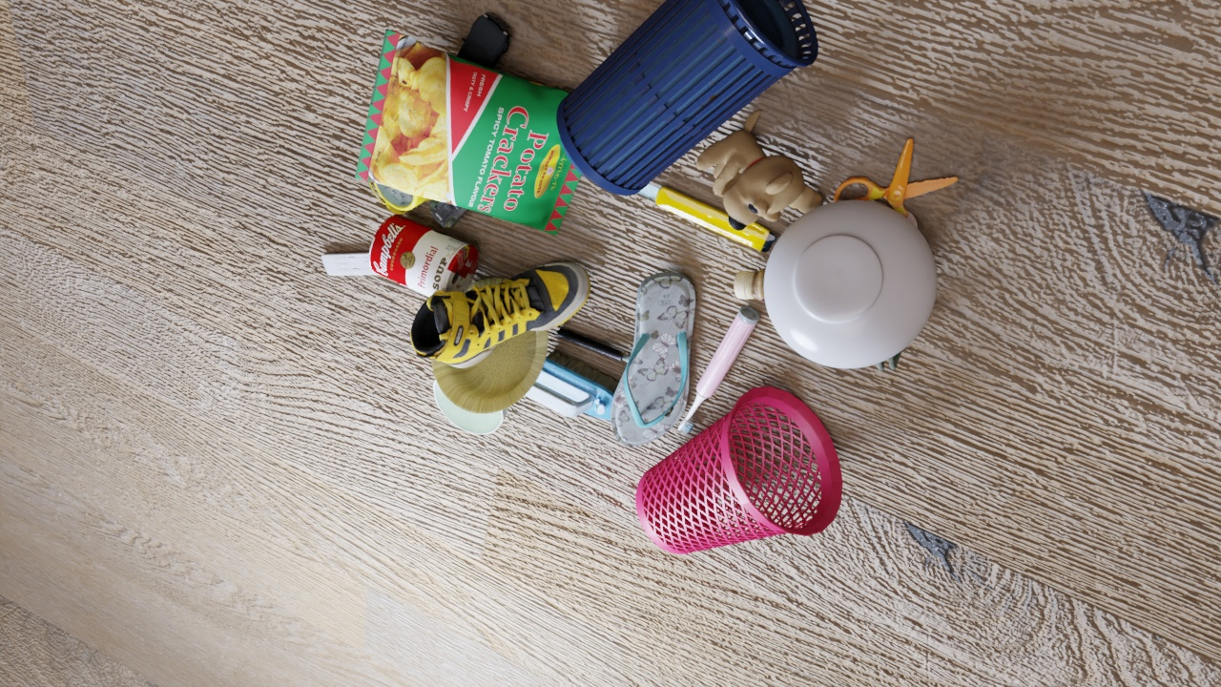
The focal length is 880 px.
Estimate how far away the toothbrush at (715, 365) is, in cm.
111.5
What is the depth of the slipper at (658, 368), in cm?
111.2
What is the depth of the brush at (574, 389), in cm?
119.1
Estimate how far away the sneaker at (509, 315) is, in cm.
110.5
